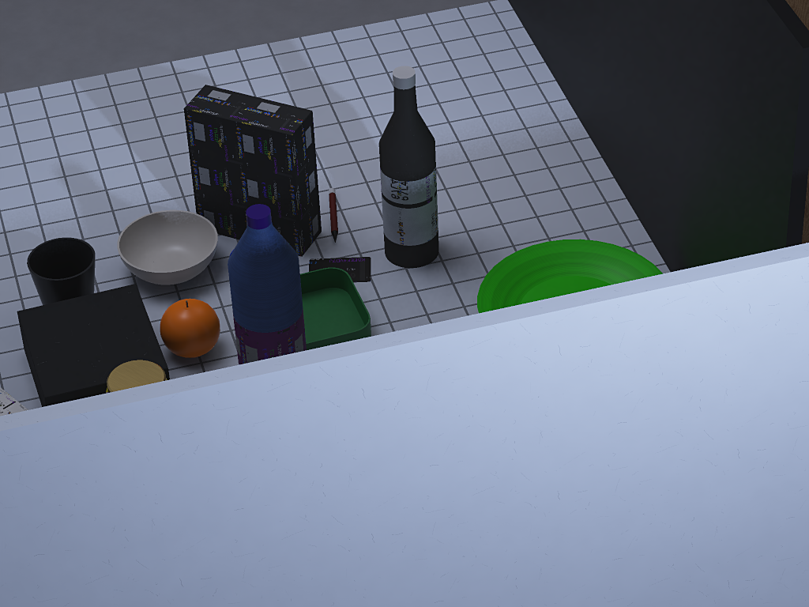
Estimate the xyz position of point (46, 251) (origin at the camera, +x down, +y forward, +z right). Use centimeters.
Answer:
(-7.0, 315.2, -48.5)

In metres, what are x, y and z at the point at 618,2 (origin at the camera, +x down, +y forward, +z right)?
(-0.409, 3.169, 0.292)

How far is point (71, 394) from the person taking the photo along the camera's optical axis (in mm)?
2950

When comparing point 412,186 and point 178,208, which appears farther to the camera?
point 178,208

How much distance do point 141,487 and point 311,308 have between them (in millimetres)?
975

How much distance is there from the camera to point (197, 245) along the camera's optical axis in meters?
3.255

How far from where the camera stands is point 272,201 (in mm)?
3208

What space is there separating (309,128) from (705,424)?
97.3cm

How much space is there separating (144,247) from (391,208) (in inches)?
14.20

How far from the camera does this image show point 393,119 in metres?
3.097

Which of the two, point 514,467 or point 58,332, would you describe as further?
point 58,332

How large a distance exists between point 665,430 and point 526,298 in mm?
816

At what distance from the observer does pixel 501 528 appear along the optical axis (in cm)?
238.0

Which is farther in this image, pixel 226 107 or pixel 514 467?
pixel 226 107

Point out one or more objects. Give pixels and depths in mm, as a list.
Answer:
- box (86,342): 3019 mm

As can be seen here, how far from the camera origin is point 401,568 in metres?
2.376

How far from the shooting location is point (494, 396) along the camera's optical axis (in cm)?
226.1

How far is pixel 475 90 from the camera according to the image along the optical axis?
3.544 metres
